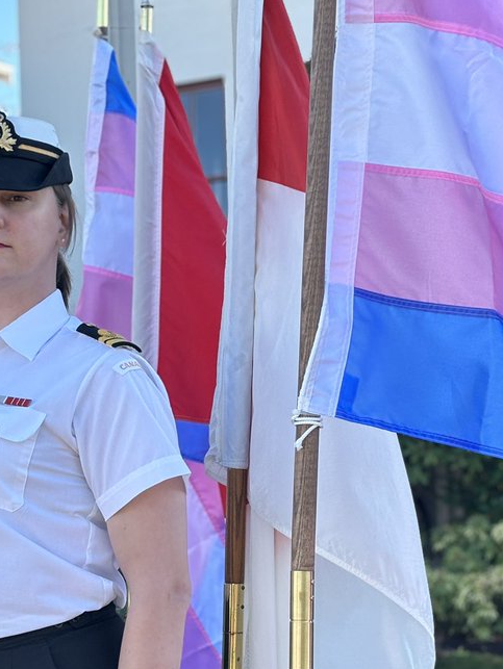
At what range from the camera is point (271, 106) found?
3177 millimetres

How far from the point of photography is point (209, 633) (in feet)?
12.2

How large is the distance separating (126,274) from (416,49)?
61.6 inches

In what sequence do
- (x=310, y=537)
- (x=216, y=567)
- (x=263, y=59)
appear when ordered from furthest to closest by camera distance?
(x=216, y=567) > (x=263, y=59) > (x=310, y=537)

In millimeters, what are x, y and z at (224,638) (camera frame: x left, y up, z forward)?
(57, -646, 2989)

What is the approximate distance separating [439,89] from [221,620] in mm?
1609

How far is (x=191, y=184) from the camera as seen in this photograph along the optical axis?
3740mm

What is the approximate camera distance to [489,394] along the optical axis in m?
2.71

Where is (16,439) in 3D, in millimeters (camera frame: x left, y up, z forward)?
(367, -164, 2196)

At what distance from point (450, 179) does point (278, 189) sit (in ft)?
1.70

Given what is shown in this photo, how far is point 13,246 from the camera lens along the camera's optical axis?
236cm

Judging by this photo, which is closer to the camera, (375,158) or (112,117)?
(375,158)

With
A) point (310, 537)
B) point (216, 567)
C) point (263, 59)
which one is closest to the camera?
point (310, 537)

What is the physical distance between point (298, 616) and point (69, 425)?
27.2 inches

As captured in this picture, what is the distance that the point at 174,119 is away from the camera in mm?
3736

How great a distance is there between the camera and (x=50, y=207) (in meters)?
2.42

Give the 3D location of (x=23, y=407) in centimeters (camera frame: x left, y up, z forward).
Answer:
(36, -12, 224)

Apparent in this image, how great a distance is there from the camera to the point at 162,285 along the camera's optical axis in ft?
11.9

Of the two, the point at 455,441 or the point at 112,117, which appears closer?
the point at 455,441

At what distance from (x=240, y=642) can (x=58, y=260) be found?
3.10 ft

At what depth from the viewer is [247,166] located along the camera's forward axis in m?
3.11

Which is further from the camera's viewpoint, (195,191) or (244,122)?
(195,191)

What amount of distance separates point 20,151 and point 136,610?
0.80 metres
